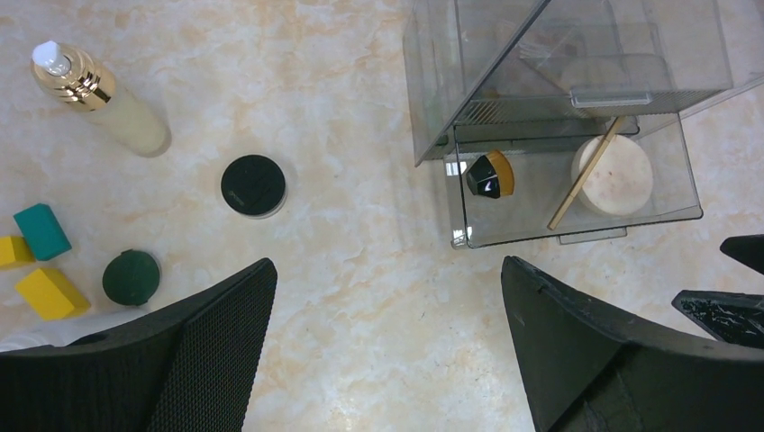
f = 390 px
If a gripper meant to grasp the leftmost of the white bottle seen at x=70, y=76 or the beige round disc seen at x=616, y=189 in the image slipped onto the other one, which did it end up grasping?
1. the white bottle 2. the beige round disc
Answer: 2.
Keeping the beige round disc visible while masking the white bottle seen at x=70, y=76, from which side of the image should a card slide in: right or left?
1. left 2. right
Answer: 1.
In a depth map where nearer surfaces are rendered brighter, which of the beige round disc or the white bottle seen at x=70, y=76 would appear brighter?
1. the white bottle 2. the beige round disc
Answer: 1.
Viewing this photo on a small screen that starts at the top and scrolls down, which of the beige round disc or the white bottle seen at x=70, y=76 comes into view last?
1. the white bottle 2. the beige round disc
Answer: 2.
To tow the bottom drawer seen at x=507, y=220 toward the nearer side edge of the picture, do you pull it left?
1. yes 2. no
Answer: 2.
